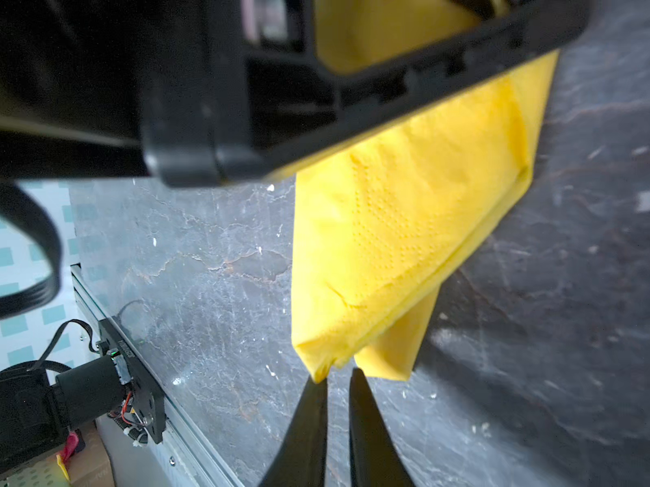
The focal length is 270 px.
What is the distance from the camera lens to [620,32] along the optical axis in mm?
57

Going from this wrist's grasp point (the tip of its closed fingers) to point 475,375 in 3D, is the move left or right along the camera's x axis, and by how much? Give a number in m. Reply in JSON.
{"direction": "right", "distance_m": 0.048}

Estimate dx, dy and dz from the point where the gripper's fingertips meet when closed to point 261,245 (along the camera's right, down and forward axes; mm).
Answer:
(-39, -46, 59)

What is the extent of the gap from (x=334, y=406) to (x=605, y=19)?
0.526ft

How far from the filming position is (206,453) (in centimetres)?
26.1

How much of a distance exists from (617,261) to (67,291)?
0.765 meters

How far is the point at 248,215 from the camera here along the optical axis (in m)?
0.158

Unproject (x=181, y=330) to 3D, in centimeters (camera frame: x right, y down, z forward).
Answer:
(-12.7, 7.2, 25.1)

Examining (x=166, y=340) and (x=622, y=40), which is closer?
(x=622, y=40)

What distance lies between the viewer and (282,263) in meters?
0.146

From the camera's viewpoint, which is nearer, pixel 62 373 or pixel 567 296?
pixel 567 296

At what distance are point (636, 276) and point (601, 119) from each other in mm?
36

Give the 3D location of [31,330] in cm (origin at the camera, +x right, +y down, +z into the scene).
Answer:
(-54.2, 15.1, 53.7)

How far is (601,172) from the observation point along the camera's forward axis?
63 millimetres

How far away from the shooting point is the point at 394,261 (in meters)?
0.081

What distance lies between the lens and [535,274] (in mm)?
76

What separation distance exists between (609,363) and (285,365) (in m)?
0.138

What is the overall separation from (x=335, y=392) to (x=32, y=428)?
0.322m

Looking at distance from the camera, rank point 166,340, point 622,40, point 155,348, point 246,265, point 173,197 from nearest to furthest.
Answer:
point 622,40, point 246,265, point 173,197, point 166,340, point 155,348

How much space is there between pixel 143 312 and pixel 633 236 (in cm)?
37.9

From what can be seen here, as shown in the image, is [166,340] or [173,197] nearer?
[173,197]

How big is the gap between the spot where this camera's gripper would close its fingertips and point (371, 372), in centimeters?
1.5

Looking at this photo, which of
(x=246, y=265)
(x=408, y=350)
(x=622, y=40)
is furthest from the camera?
(x=246, y=265)

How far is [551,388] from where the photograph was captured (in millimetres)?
78

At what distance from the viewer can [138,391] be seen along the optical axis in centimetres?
34.2

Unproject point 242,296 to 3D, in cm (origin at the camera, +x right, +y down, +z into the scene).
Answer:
(-5.2, 3.1, 17.7)

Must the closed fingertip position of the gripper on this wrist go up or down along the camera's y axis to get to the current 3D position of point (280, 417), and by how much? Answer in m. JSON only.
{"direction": "down", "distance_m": 0.053}
